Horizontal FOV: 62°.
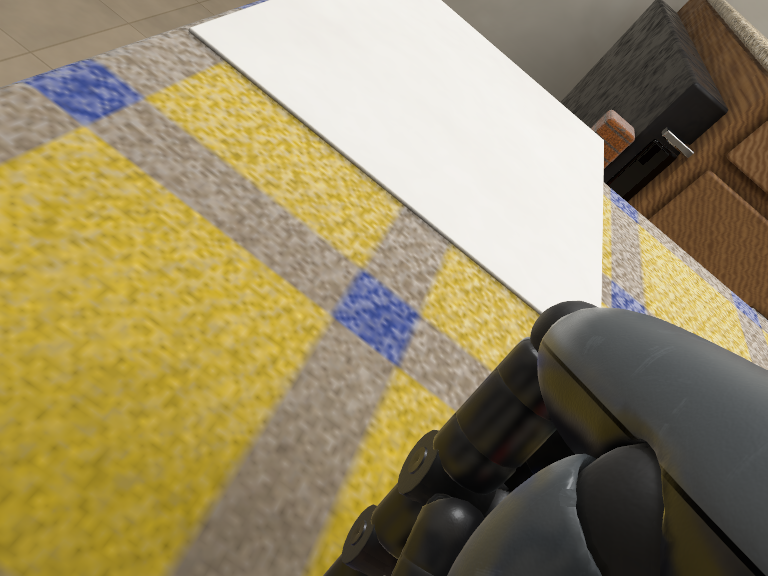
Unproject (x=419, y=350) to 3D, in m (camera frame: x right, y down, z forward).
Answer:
(0.016, 0.028, 0.291)

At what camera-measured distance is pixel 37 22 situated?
149.3cm

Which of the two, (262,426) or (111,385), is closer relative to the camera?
(111,385)

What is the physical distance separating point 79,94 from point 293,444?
0.172 meters

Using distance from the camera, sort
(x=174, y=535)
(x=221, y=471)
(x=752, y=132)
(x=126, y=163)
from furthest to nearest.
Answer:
(x=752, y=132), (x=126, y=163), (x=221, y=471), (x=174, y=535)

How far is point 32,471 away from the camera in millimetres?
167

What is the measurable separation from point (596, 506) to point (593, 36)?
3.054 m

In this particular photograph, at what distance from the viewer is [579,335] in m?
0.114

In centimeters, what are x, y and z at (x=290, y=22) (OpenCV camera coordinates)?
(-6.2, -17.6, 42.4)

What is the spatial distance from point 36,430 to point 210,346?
0.064 metres

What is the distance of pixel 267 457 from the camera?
0.689 feet

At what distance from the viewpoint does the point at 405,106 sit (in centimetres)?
44.7

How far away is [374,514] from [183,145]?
0.643ft

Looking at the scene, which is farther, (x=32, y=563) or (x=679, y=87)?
(x=679, y=87)

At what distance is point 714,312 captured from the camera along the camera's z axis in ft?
1.849

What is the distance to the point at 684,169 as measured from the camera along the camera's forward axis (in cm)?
143.9

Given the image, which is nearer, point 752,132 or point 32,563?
point 32,563

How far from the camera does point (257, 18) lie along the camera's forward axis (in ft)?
1.310

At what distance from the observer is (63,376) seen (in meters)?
0.187

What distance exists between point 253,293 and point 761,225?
1485 mm

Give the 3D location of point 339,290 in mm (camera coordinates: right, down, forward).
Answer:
(-20, 1, 285)

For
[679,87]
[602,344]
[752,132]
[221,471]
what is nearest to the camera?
[602,344]

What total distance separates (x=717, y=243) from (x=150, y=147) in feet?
4.882
